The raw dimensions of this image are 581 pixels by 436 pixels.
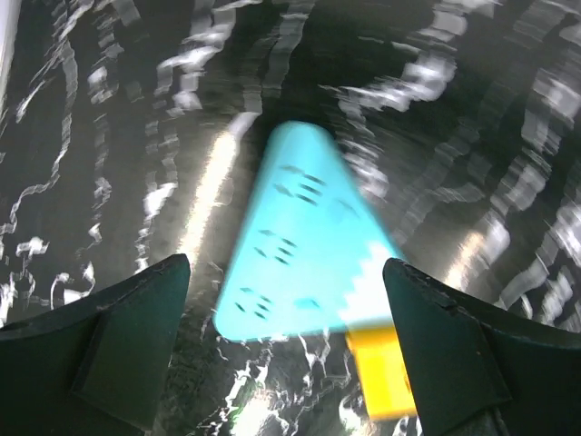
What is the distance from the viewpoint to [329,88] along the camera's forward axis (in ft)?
0.738

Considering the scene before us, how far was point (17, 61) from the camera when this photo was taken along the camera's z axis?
22.0cm

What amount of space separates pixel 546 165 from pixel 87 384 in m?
0.282

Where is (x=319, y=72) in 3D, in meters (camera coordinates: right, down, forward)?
(0.017, -0.094, 0.222)

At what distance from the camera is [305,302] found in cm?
22.3

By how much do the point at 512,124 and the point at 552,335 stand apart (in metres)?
0.204

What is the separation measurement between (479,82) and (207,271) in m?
0.224

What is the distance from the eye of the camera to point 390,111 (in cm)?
22.9

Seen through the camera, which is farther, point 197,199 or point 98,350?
point 197,199

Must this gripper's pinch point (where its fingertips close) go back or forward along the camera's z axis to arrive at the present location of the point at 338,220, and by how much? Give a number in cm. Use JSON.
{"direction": "forward", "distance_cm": 5.8}

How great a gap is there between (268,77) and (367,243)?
0.121 m

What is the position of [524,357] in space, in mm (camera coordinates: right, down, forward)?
(41, 24, 62)

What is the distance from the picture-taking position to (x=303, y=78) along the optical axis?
8.79 inches

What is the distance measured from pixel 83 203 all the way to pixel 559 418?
10.70 inches

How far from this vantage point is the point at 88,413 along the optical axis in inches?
3.02

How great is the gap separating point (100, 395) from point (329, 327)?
162mm

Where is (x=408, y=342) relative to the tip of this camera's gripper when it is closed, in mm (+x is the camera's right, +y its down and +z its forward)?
(42, 22, -28)

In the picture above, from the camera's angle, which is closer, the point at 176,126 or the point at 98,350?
the point at 98,350

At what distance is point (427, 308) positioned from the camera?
105mm

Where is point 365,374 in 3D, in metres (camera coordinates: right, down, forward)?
(0.045, 0.094, 0.216)

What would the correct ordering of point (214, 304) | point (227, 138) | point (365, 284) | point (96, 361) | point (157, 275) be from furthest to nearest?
point (214, 304) → point (227, 138) → point (365, 284) → point (157, 275) → point (96, 361)

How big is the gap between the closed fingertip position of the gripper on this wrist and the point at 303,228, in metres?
0.065

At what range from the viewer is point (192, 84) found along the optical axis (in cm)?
22.4

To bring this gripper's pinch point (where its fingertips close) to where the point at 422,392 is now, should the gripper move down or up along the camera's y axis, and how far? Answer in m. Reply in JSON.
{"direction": "down", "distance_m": 0.034}

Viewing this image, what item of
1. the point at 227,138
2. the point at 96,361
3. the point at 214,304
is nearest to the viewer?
the point at 96,361

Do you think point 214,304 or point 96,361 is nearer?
point 96,361

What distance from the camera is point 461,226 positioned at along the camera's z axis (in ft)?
0.826
